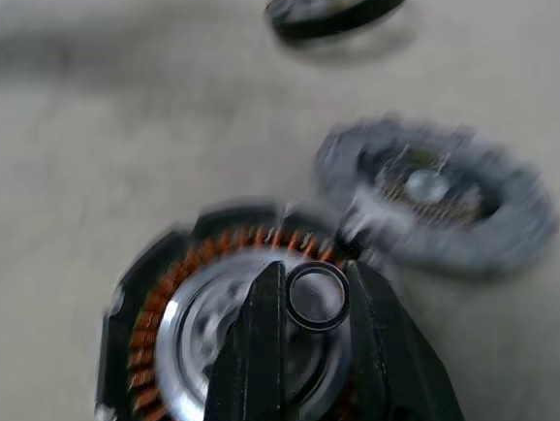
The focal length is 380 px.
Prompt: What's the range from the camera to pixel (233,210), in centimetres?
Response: 13.2 cm

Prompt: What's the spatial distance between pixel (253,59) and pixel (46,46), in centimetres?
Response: 14.1 cm

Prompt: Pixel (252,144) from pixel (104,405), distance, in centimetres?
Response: 12.2 cm

